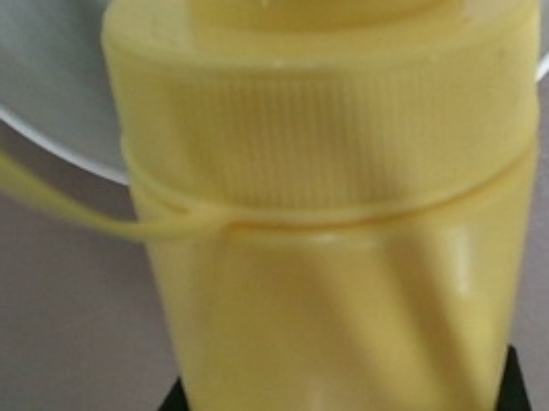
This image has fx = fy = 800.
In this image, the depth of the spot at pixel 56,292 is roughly 25.3 cm.
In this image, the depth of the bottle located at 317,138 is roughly 8.2 cm.
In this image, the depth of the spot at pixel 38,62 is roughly 22.1 cm.
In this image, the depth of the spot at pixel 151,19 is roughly 9.1 cm.
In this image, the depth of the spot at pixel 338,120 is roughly 8.1 cm.
